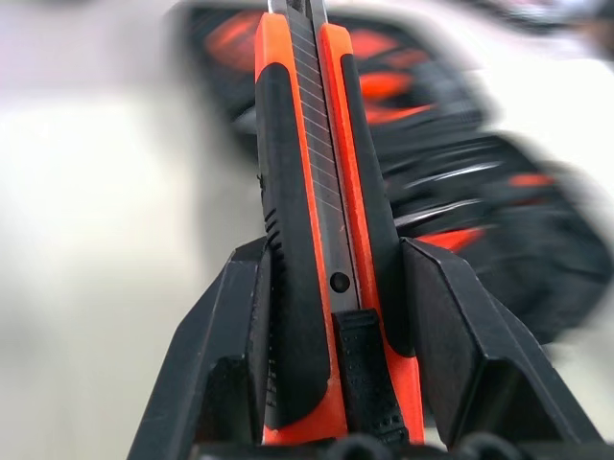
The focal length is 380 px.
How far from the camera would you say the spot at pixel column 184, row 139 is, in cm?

20.3 centimeters.

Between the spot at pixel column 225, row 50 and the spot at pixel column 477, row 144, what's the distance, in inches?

7.2 inches.

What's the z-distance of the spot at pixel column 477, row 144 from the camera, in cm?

27.1 centimeters.

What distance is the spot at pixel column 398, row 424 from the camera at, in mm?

77 millimeters.

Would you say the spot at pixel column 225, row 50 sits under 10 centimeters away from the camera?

No.

